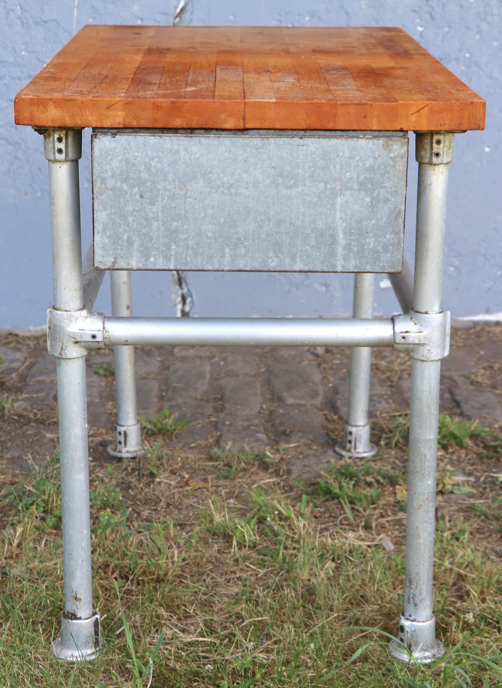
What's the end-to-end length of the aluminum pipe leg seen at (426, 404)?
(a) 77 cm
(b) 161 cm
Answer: a
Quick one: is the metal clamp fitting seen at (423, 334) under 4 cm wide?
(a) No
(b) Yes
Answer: a
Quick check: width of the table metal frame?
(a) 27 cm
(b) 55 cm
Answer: b
